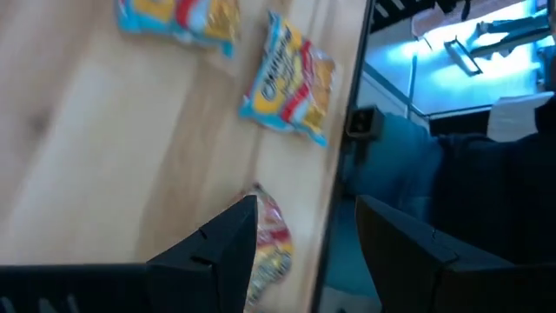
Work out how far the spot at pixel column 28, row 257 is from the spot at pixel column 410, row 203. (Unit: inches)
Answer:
Approx. 22.7 inches
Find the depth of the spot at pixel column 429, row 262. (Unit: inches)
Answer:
Approx. 2.4 inches
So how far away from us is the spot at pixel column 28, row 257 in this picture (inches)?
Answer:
Approx. 8.0 inches
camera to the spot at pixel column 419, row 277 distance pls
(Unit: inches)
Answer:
Approx. 2.6 inches
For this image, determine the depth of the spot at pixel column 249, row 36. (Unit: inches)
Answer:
Approx. 13.3 inches
